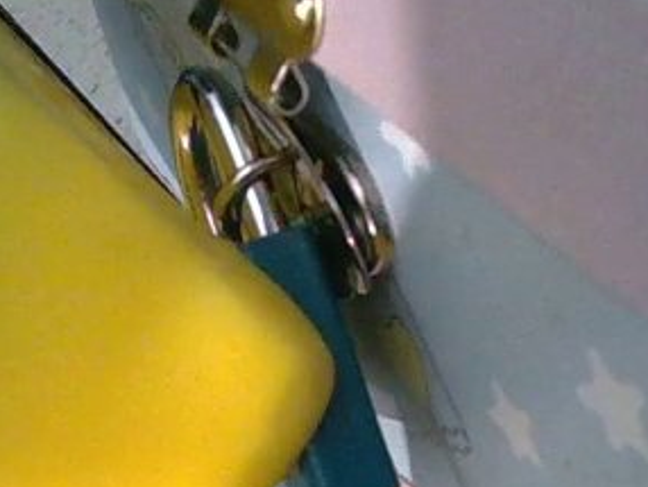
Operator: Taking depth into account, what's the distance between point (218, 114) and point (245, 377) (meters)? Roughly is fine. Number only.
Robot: 0.03
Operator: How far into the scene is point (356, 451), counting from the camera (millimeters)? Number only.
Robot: 79
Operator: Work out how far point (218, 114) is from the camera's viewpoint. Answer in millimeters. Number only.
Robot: 88
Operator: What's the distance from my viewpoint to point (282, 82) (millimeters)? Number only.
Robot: 78
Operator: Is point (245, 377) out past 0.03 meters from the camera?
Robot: Yes.
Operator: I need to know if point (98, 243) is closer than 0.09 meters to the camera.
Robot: Yes.
